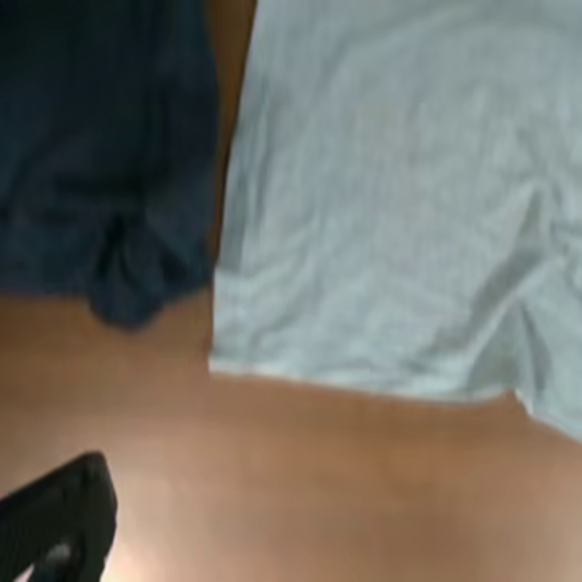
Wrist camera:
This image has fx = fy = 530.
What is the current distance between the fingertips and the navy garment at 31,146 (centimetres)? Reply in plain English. Straight-line range from the fingertips to the navy garment at 31,146: 32 centimetres.
